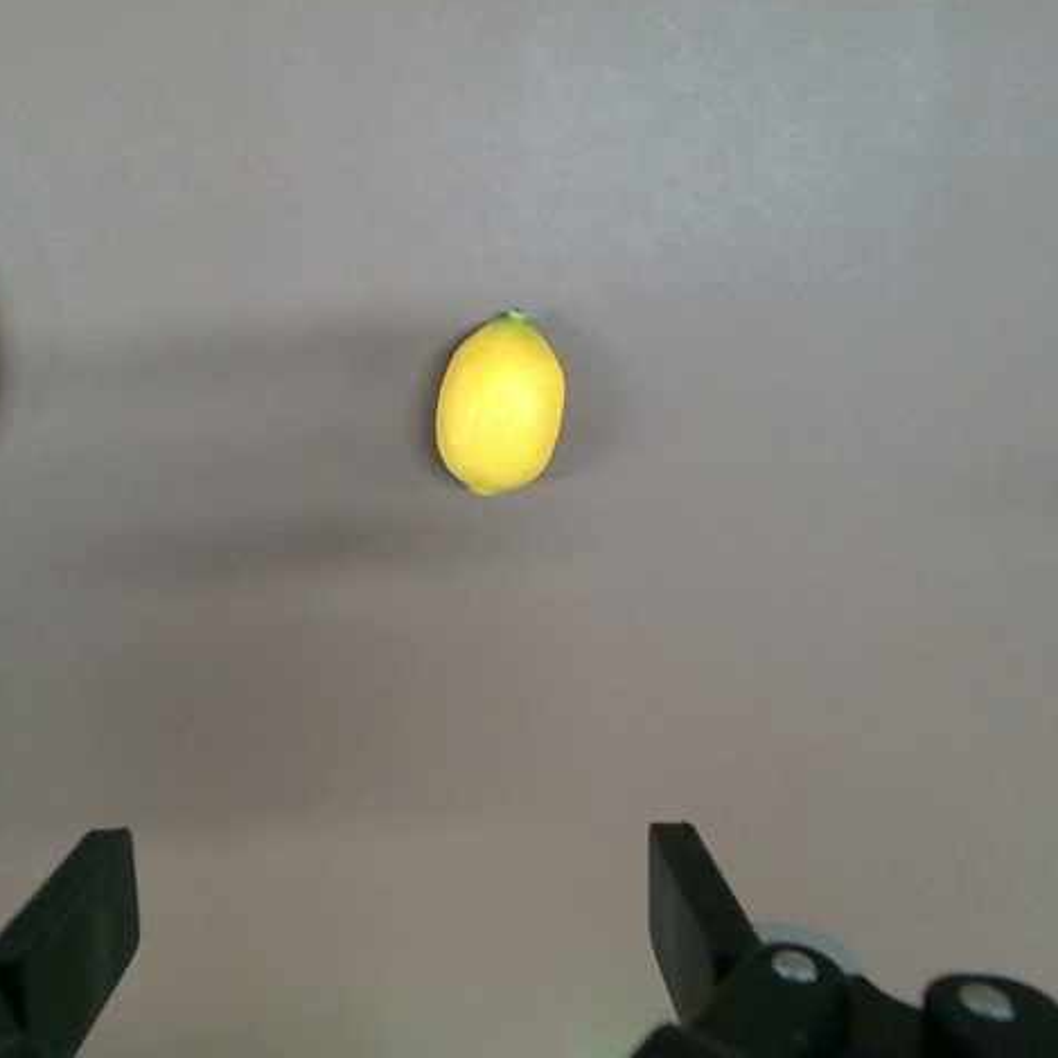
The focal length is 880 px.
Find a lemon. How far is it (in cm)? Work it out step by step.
Position in the image: (504, 386)
Endpoints: (482, 495), (519, 311)
Size in the image = sqrt((519 - 482)**2 + (495 - 311)**2) = 188 px
True size ~ 9.0 cm
Distance from the camera = focal length * true size / size in the image = 880 * 9.0 / 188 = 42.1 cm
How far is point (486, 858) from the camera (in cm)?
54.6
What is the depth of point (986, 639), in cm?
48.7
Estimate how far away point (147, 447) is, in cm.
48.0
